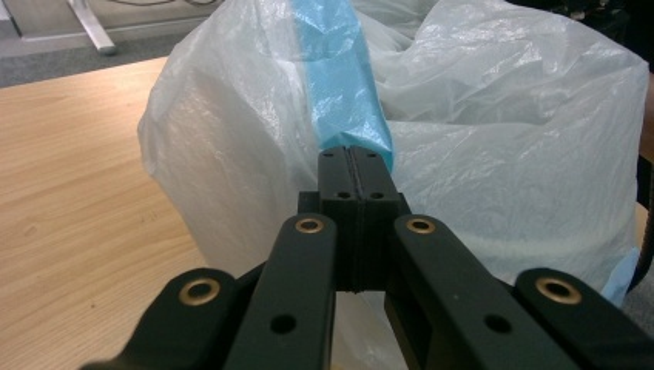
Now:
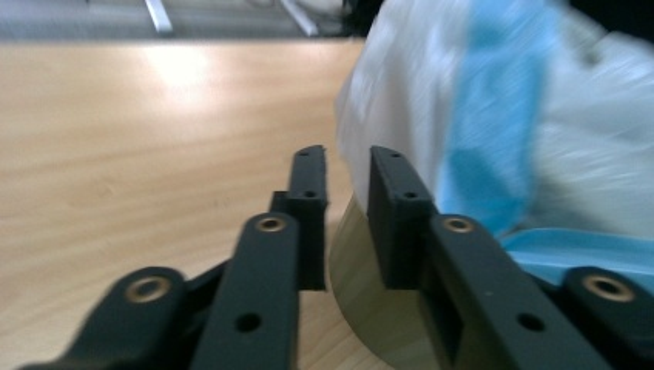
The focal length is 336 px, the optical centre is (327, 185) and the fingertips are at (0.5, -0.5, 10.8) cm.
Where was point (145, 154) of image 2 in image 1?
[68, 188]
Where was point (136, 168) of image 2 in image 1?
[61, 202]
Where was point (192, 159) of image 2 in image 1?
[116, 183]
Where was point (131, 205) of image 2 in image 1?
[59, 238]
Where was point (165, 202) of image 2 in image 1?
[93, 229]
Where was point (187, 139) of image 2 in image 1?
[110, 164]
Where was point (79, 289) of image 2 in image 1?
[17, 322]
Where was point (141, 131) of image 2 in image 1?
[63, 165]
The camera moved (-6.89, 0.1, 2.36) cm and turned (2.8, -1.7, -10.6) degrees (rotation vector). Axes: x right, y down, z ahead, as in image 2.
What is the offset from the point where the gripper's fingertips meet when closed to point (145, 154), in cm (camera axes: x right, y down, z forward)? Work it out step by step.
In image 1: (68, 188)
Lens distortion: small
Without the rotation = (68, 188) rotated by (-2.8, 1.7, 10.6) degrees = (86, 158)
Parallax in x = 86 − 145 = -59 px
Pixels from centre = 86 − 327 = -241 px
Depth = (focal length × move right − pixels from centre × move ahead) ÷ parallax = (336 × (-6.89) − (-241) × 2.36) ÷ (-59) = (-2315.04 − (-568.76)) ÷ (-59) = -1746.28 ÷ (-59) = 29.6 cm
Right of the camera = (x − centre x) × depth ÷ focal length = (145 − 327) × 29.6 ÷ 336 = -16.0 cm
Down from the camera = (y − centre y) × depth ÷ focal length = (154 − 185) × 29.6 ÷ 336 = -2.7 cm
From the fingertips = (right, down, depth) − fingertips = (-16.0, -2.7, 29.6) − (0.5, -0.5, 10.8) = (-16.5, -2.2, 18.8) cm
Is that point where the fingertips would close? no
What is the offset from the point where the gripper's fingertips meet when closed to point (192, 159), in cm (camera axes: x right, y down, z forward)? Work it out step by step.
In image 1: (116, 183)
Lens distortion: small
Without the rotation = (116, 183) rotated by (-2.8, 1.7, 10.6) degrees = (132, 162)
Parallax in x = 132 − 192 = -60 px
Pixels from centre = 132 − 327 = -195 px
Depth = (focal length × move right − pixels from centre × move ahead) ÷ parallax = (336 × (-6.89) − (-195) × 2.36) ÷ (-60) = (-2315.04 − (-460.2)) ÷ (-60) = -1854.84 ÷ (-60) = 30.9 cm
Right of the camera = (x − centre x) × depth ÷ focal length = (192 − 327) × 30.9 ÷ 336 = -12.4 cm
Down from the camera = (y − centre y) × depth ÷ focal length = (159 − 185) × 30.9 ÷ 336 = -2.4 cm
From the fingertips = (right, down, depth) − fingertips = (-12.4, -2.4, 30.9) − (0.5, -0.5, 10.8) = (-12.9, -1.9, 20.1) cm
Is that point where the fingertips would close? no
